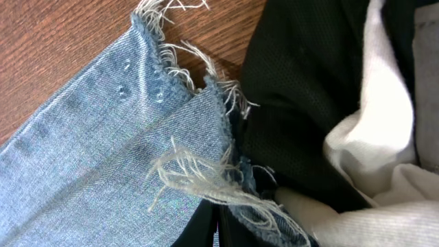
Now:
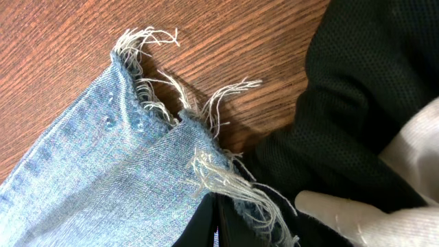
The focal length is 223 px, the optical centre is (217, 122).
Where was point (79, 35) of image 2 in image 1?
[36, 50]
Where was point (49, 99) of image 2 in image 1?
[4, 111]
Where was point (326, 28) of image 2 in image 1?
[250, 58]
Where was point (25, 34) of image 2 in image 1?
out of view
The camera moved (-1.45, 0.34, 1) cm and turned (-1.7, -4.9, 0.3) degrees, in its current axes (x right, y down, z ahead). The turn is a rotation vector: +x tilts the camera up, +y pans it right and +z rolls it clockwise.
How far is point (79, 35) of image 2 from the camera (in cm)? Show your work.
Match in image 1: (36, 50)
Lens distortion: small
Corrected for the turn = (36, 50) rotated by (1.7, 4.9, -0.3) degrees = (64, 48)
Shift in x = 64 - 79 = -15 px
Pixels from centre = 64 - 217 = -153 px
Depth = (focal length × move right - pixels from centre × move ahead) / shift = (223 × (-1.45) - (-153) × 1) / (-15) = (-323.35 - (-153)) / (-15) = -170.35 / (-15) = 11.4 cm
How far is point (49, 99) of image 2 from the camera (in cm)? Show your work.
Match in image 1: (4, 111)
Lens distortion: small
Corrected for the turn = (4, 111) rotated by (1.7, 4.9, -0.3) degrees = (37, 106)
Shift in x = 37 - 49 = -12 px
Pixels from centre = 37 - 217 = -180 px
Depth = (focal length × move right - pixels from centre × move ahead) / shift = (223 × (-1.45) - (-180) × 1) / (-12) = (-323.35 - (-180)) / (-12) = -143.35 / (-12) = 11.9 cm
